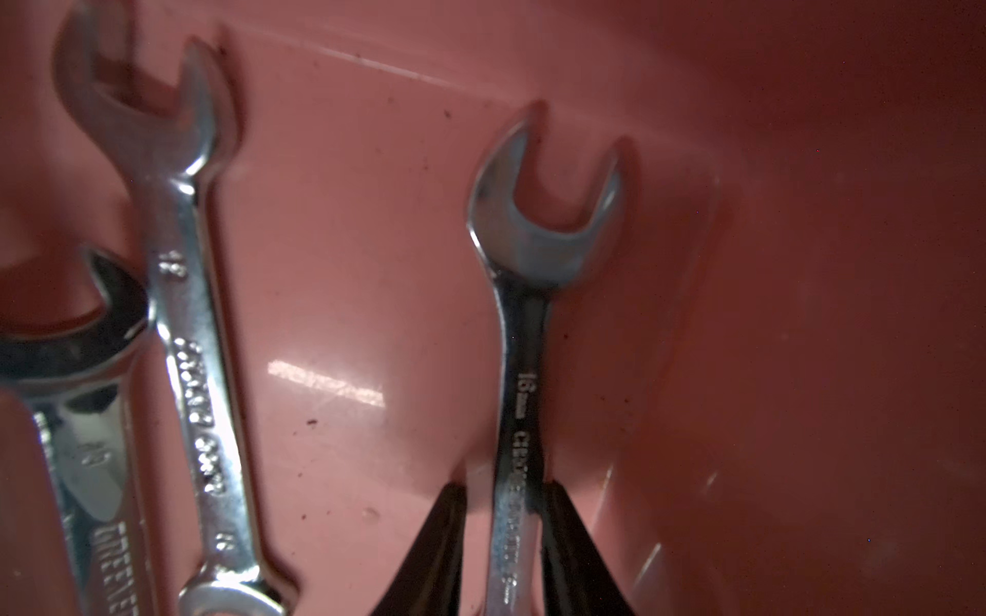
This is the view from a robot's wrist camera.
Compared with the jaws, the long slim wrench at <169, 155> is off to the left.
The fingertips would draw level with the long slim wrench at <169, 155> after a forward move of 0.007 meters.
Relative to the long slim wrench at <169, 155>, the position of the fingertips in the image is lower.
